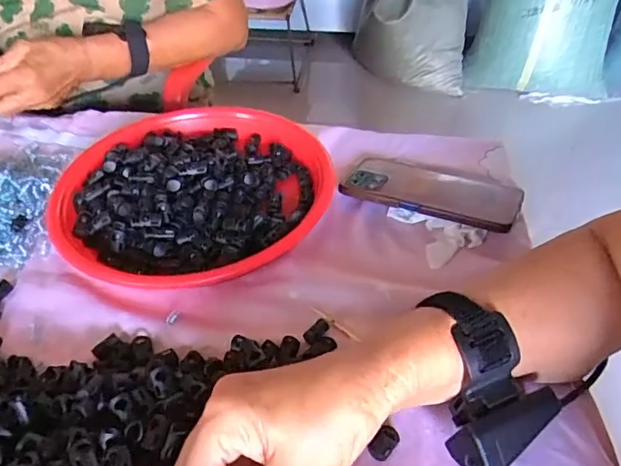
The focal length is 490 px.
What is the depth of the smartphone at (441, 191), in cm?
47.9
